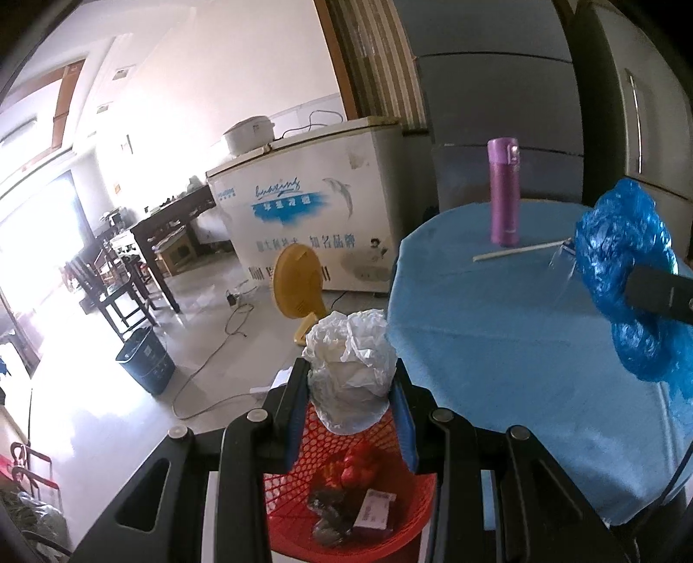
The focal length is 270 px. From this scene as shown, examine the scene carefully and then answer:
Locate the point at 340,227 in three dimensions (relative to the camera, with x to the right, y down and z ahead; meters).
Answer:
(-0.029, -0.329, 1.224)

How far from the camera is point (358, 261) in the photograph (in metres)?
1.306

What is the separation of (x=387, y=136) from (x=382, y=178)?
0.245 m

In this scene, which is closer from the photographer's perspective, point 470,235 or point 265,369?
point 470,235

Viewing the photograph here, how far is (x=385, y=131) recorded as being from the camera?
3.318ft

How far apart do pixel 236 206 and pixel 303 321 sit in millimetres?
777

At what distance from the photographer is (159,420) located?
1.023m

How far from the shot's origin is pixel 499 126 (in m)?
0.640

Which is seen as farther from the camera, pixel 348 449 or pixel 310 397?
pixel 348 449

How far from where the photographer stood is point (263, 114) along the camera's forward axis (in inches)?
63.36

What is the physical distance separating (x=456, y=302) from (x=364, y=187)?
0.831 metres

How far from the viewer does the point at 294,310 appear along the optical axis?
3.778 feet

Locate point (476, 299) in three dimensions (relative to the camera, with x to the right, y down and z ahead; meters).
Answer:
(0.199, 0.004, 0.375)

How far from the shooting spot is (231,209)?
4.657 ft

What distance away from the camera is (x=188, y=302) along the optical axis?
1979 millimetres

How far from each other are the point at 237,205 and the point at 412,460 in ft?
5.170

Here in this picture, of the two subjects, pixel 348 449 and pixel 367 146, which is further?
pixel 367 146

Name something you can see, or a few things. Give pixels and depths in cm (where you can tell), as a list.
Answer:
- dark blue bin (144, 362): 107.7 cm
- white chest freezer (312, 203): 120.3 cm
- long white stick (519, 250): 44.9 cm
- red mesh basket (302, 489)
- purple flask (503, 190): 41.8 cm
- yellow fan (298, 290): 114.8 cm
